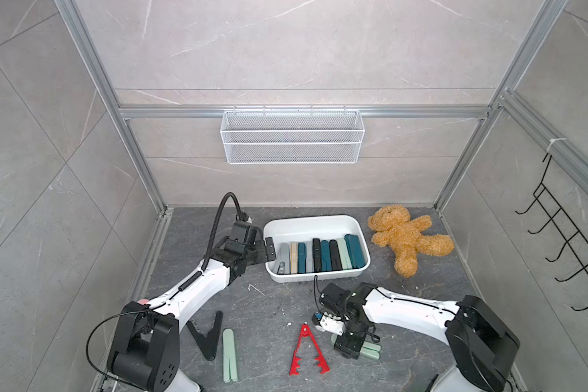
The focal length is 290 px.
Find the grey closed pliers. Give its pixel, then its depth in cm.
(309, 248), 105.0 cm
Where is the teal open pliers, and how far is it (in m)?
(324, 244), 1.067 m
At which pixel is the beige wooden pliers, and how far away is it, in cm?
(294, 245), 105.9 cm
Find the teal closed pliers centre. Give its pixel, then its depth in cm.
(301, 264), 100.8 cm
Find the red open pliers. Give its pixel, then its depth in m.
(305, 331), 0.873 m
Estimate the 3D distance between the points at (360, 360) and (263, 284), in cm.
38.5
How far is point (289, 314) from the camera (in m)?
0.931
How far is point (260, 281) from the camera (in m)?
1.007
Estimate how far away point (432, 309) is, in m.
0.511
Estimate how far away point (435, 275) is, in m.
1.031
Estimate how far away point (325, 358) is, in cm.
84.5
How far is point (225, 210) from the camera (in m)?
0.666
